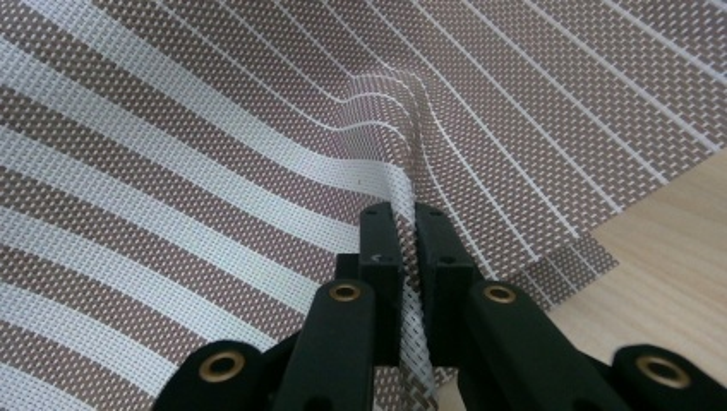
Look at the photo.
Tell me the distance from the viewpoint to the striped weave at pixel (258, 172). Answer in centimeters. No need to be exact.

18 centimeters.

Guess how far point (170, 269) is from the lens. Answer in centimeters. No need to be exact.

16 centimeters.

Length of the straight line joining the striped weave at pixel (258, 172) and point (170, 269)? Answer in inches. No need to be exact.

2 inches.

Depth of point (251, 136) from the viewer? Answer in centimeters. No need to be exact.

18 centimeters.

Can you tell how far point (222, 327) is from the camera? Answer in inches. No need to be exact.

6 inches.

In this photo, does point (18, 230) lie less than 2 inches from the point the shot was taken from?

No.

